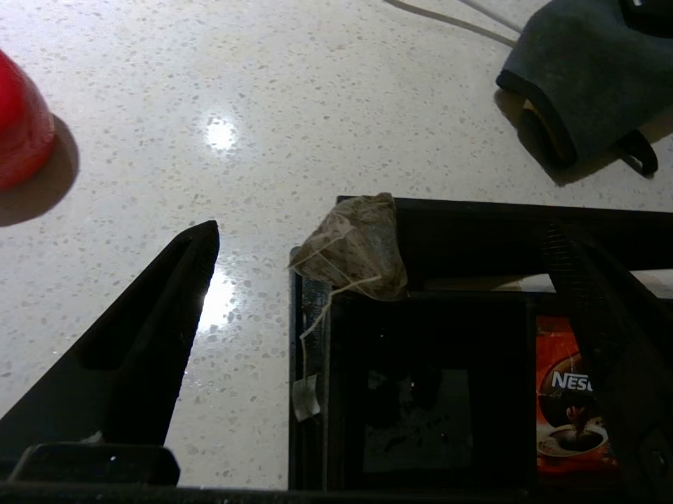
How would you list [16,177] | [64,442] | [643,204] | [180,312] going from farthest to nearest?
1. [643,204]
2. [16,177]
3. [180,312]
4. [64,442]

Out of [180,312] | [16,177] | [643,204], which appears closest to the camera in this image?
[180,312]

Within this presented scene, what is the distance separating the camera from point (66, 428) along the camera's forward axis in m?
0.066

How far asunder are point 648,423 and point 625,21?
0.352 meters

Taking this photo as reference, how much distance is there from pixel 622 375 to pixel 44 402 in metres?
0.101

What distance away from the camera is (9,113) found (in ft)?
0.758

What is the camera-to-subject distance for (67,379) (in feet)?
0.241

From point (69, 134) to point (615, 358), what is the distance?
0.312 metres

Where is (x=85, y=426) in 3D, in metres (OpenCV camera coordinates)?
(-0.037, 0.026, 0.066)

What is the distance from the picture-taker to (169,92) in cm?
30.0

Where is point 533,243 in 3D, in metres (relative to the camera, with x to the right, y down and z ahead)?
(0.088, -0.004, 0.199)

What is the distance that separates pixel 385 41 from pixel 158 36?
0.524 ft

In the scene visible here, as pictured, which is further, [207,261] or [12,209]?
[12,209]

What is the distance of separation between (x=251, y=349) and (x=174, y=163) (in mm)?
126

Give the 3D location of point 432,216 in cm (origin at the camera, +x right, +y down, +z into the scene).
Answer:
(3.9, -1.4, 18.3)

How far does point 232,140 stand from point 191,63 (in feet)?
0.224

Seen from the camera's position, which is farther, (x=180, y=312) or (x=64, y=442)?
(x=180, y=312)

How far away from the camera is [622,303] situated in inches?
3.71

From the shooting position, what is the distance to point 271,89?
1.004 feet

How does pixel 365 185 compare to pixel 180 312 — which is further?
pixel 365 185

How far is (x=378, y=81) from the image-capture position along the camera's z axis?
0.314 metres

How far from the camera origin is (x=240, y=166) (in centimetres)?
28.4

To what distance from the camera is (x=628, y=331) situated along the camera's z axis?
0.273 ft
